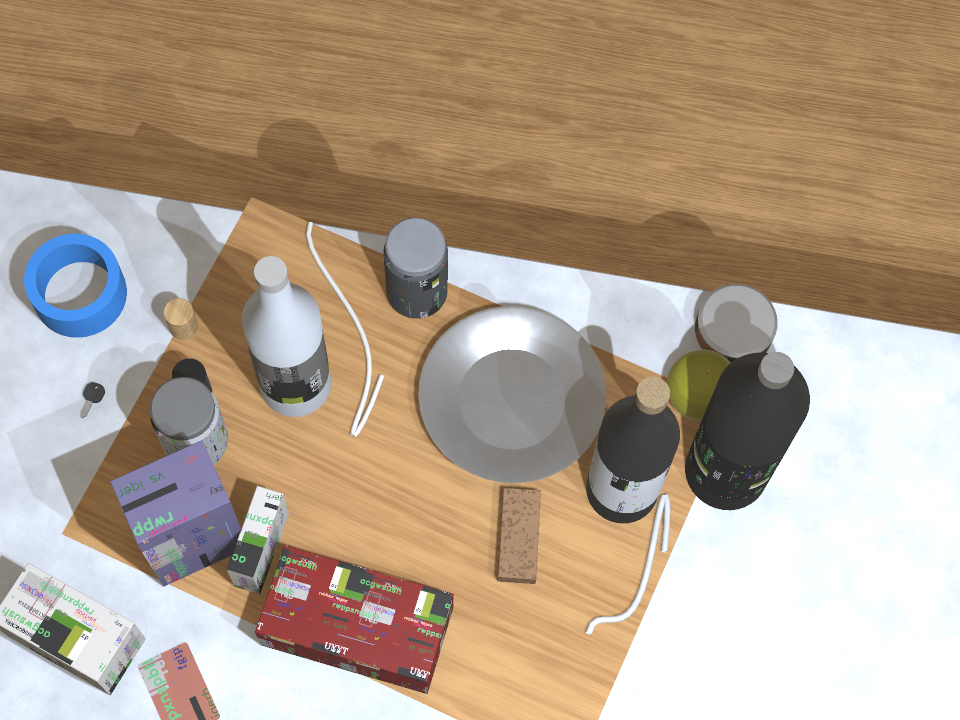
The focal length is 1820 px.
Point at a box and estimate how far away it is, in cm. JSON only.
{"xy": [519, 536], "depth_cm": 186.6}
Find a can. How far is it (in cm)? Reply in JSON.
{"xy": [736, 321], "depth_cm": 193.9}
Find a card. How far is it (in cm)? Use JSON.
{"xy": [178, 686], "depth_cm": 182.6}
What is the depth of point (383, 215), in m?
2.677
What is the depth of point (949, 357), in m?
1.967
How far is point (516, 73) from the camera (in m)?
2.764
